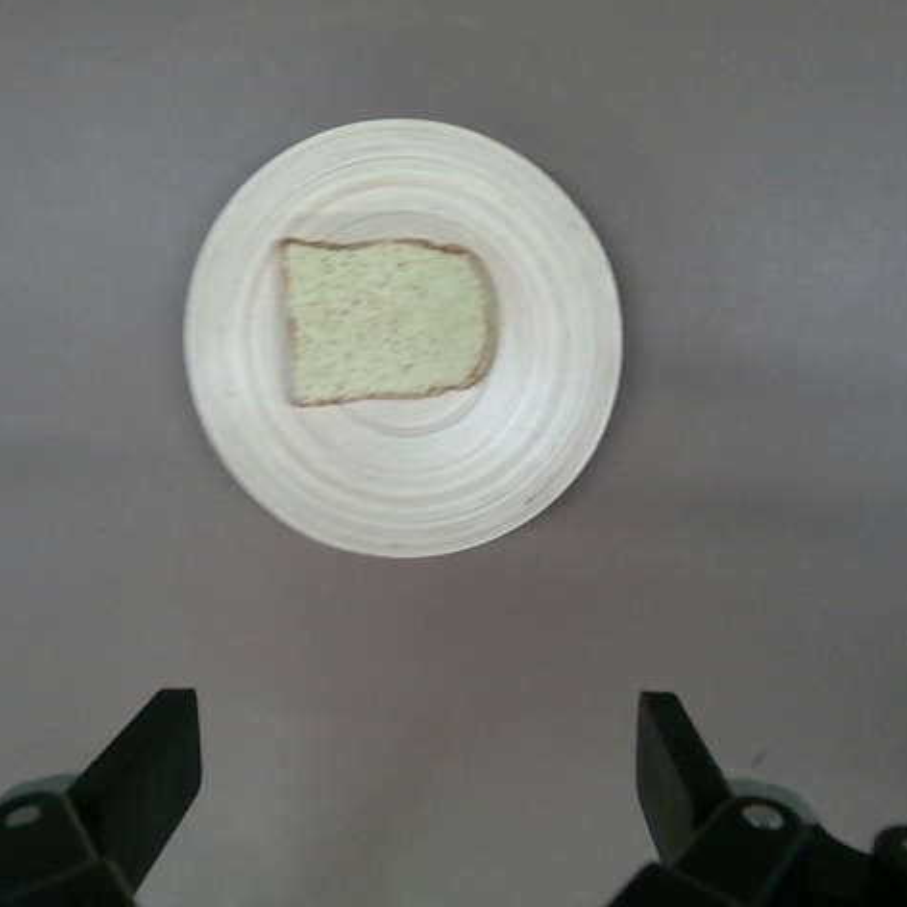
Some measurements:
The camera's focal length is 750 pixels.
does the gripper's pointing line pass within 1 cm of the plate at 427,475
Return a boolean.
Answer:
false
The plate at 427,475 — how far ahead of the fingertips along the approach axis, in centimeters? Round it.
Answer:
40 cm
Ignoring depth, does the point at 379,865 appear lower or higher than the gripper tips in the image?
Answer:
lower
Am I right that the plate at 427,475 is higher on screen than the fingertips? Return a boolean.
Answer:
true
